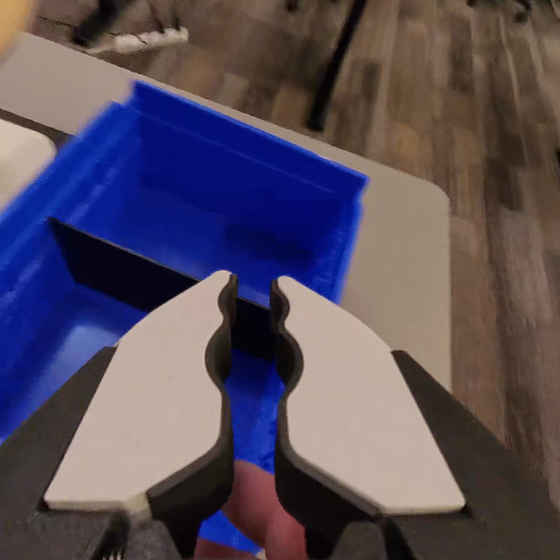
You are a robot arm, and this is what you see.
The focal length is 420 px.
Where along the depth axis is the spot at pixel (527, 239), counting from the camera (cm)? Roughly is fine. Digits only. 183
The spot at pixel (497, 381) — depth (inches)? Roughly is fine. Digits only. 54
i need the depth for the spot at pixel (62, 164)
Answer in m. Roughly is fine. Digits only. 0.28
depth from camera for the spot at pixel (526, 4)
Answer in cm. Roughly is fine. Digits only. 317
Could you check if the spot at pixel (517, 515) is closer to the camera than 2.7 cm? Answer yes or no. no
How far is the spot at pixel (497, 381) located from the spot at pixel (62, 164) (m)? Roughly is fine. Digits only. 1.44
